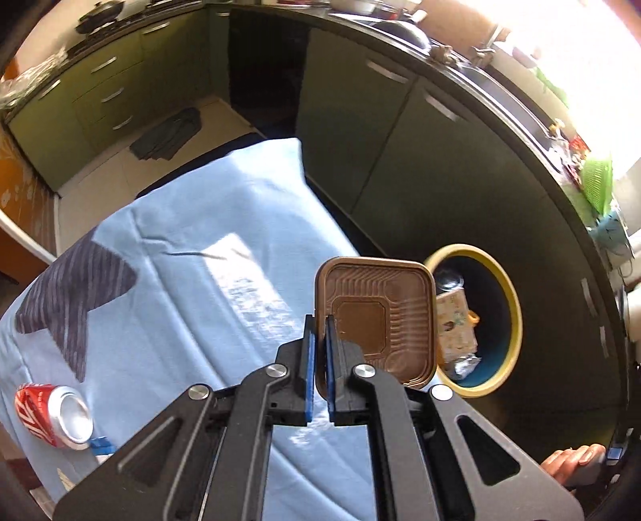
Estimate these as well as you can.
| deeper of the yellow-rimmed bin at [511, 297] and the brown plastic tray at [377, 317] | yellow-rimmed bin |
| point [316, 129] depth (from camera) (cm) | 84.1 |
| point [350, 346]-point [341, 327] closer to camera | point [350, 346] |
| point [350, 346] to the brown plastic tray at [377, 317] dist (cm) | 4.1 |
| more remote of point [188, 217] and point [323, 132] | point [323, 132] |
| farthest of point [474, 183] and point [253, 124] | point [253, 124] |
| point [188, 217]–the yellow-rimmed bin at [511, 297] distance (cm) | 48.2 |
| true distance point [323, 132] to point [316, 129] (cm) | 4.1 |
